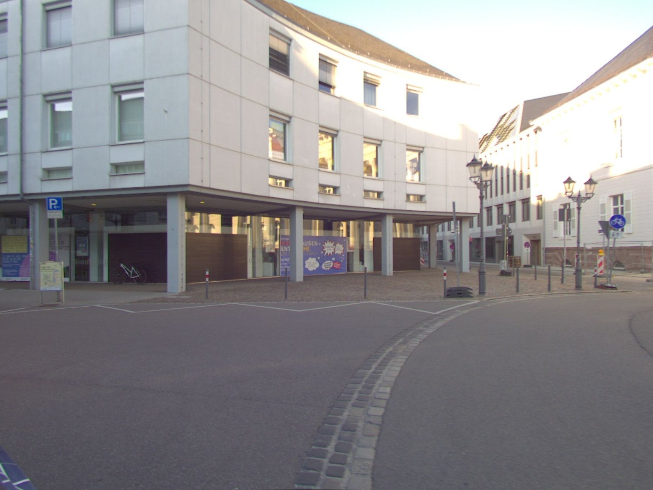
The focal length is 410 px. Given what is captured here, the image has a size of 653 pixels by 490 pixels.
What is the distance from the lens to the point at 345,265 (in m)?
25.0

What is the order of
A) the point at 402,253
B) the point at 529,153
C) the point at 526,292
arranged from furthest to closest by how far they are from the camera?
1. the point at 529,153
2. the point at 402,253
3. the point at 526,292

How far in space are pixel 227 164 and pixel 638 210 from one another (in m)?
27.0

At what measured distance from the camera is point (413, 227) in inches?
1109

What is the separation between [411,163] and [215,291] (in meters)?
14.2

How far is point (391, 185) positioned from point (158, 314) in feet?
52.6

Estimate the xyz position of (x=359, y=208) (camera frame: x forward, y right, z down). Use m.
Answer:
(21.50, 1.75, -1.89)

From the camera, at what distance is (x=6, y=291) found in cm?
1547

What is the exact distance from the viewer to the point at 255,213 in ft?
67.6

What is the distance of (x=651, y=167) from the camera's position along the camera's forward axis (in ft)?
86.6

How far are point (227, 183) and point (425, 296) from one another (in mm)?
8290

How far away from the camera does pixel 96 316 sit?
9247mm

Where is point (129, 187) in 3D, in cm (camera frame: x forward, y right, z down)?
(1426, -701, -200)

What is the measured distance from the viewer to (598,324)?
317 inches

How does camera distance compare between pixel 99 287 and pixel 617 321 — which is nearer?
pixel 617 321

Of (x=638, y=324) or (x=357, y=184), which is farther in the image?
(x=357, y=184)

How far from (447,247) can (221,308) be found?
55971 mm

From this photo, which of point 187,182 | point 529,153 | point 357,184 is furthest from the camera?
point 529,153

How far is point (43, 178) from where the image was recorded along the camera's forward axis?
15298 millimetres

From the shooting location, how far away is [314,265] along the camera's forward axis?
2334cm

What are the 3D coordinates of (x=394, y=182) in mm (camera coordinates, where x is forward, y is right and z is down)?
(23001, 3798, -3427)

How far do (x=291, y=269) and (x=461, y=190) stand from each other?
1162 cm
